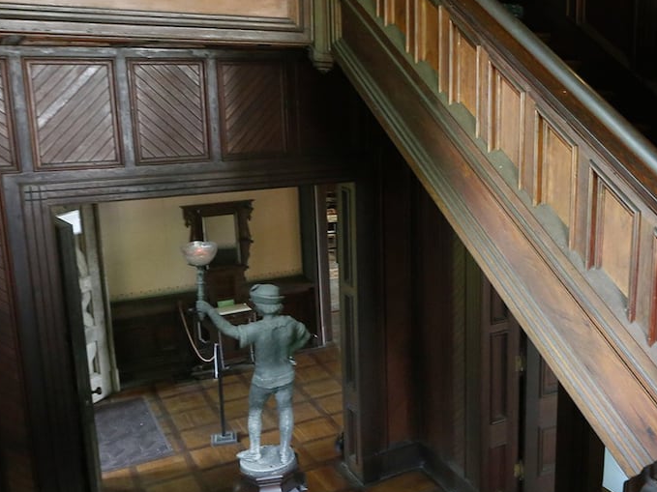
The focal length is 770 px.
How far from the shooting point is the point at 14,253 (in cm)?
432

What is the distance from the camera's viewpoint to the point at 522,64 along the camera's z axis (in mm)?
2162

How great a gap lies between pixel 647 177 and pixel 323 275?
6550mm

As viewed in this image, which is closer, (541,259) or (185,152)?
(541,259)

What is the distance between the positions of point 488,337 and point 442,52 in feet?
8.20

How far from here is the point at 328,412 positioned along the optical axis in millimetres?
6792

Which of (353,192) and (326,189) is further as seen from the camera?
(326,189)

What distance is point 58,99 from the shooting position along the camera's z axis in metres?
4.24

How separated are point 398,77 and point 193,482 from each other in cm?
390

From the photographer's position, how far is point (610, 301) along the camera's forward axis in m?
1.90

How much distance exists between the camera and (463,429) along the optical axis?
16.7 feet

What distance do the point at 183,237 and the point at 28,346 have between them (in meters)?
3.58

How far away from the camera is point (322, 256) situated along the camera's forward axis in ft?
26.5

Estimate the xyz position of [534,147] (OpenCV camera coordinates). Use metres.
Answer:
(0.60, -0.29, 2.16)

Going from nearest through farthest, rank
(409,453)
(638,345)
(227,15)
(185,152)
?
(638,345)
(227,15)
(185,152)
(409,453)

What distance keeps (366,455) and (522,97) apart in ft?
12.5

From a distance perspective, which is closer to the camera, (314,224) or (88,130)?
(88,130)

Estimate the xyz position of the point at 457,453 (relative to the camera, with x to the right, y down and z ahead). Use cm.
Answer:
(89, 142, 519)

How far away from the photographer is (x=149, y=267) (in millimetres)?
7954

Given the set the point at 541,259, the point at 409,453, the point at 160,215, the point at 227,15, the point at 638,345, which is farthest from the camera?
the point at 160,215

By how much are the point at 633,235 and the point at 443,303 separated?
327cm

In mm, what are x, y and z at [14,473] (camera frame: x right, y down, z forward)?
(-1595, 1201, 4539)

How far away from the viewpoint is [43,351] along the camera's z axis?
445 centimetres
